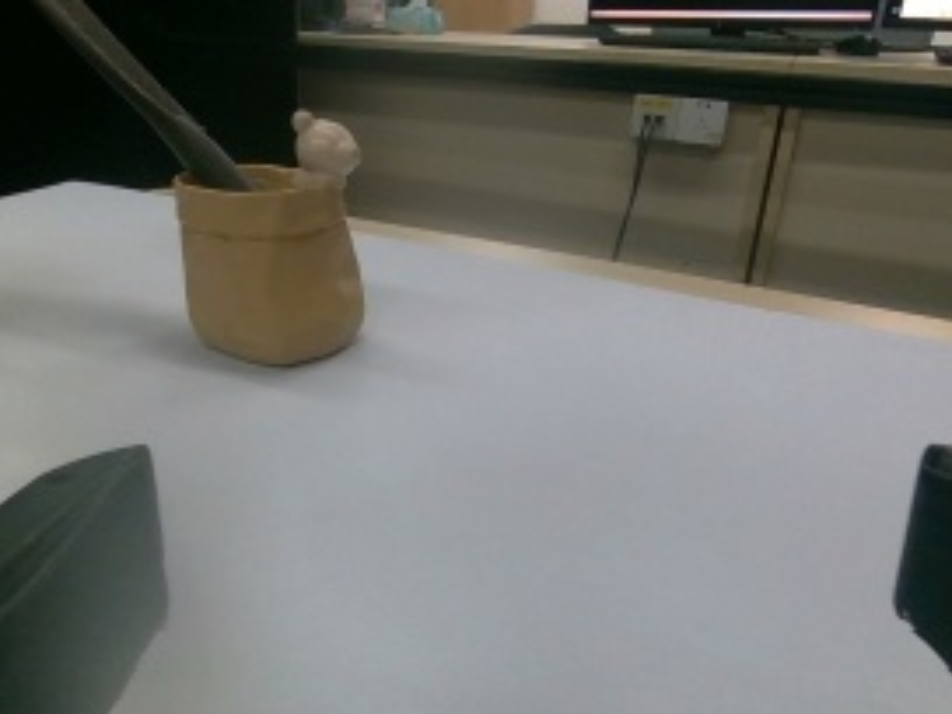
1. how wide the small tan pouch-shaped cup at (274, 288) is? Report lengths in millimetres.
76
